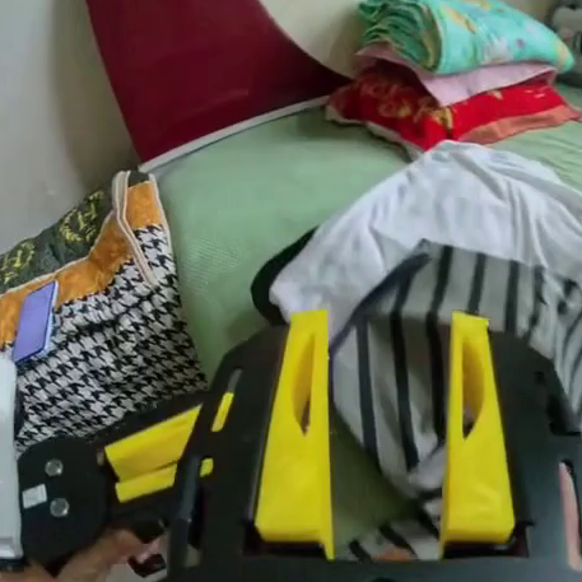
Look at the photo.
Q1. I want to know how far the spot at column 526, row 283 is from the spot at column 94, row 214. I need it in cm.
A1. 81.0 centimetres.

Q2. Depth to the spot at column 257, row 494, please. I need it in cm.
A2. 6.6 centimetres.

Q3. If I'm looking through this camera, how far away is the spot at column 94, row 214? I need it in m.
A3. 0.738 metres.

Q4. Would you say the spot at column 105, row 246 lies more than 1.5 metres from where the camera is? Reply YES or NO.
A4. NO.

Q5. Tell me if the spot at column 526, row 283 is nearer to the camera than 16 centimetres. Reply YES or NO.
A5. NO.

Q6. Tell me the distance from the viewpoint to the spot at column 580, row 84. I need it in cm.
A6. 88.8 centimetres.

